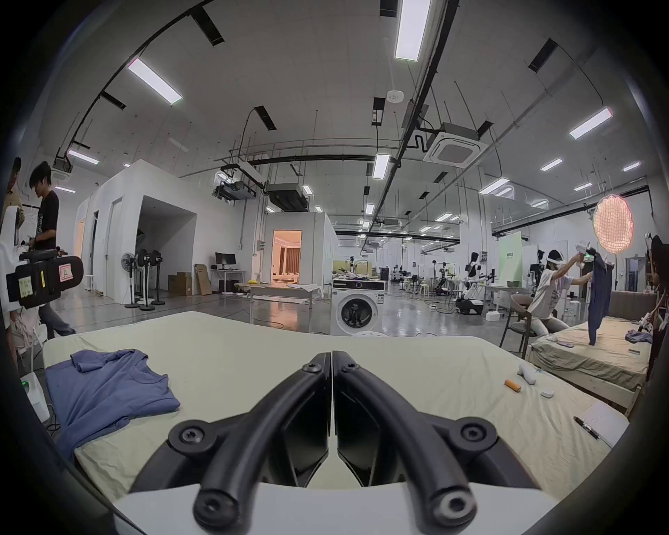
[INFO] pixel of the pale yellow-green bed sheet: (235,347)
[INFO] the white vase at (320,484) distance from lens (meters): Not in the image.
